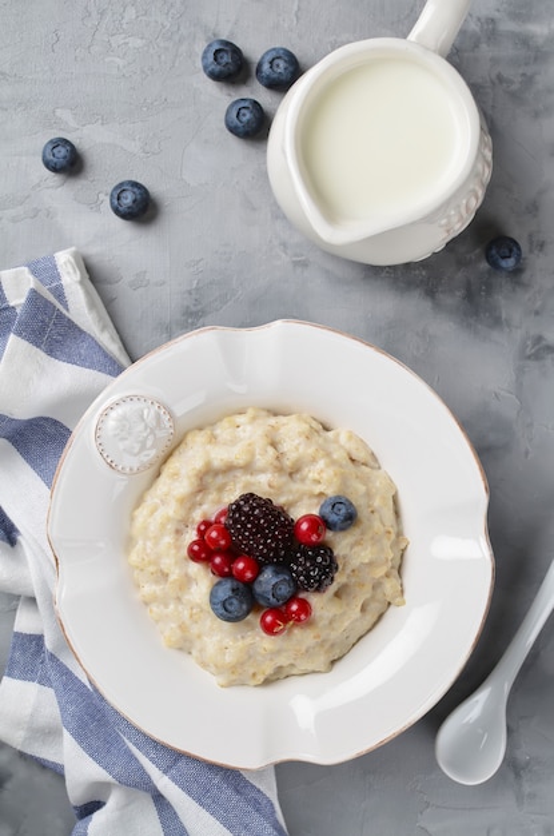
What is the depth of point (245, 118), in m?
0.90
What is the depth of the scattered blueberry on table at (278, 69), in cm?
89.6
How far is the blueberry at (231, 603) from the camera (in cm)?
81.1
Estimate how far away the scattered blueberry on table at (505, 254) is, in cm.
90.0
